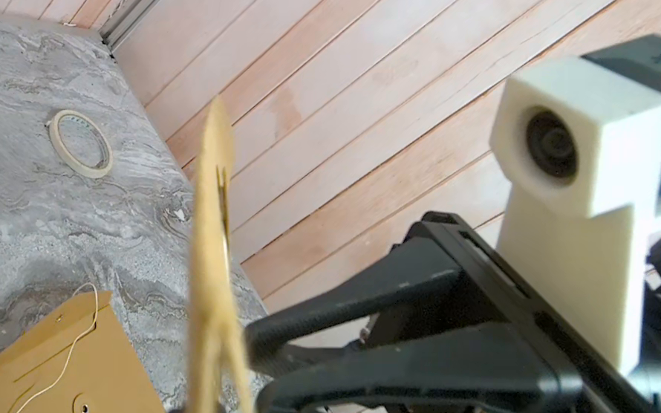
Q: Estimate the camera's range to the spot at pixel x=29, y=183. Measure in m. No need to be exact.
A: 0.46 m
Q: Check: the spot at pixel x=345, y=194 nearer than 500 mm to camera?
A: No
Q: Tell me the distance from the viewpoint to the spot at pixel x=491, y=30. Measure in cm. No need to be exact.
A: 73 cm
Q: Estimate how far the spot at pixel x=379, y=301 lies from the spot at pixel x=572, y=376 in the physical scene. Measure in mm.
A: 54 mm
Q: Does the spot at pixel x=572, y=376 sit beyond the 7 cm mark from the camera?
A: Yes
